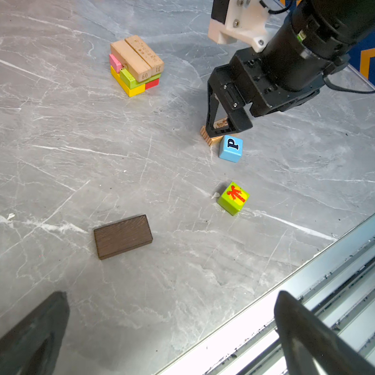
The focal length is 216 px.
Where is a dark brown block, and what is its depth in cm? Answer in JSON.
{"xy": [122, 236], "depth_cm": 23.8}
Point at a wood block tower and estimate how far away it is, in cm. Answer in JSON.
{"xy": [136, 64], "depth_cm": 32.1}
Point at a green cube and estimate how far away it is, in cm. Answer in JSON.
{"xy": [233, 197], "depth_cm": 27.5}
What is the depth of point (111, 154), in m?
0.299
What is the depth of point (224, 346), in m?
0.220
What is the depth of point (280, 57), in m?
0.202
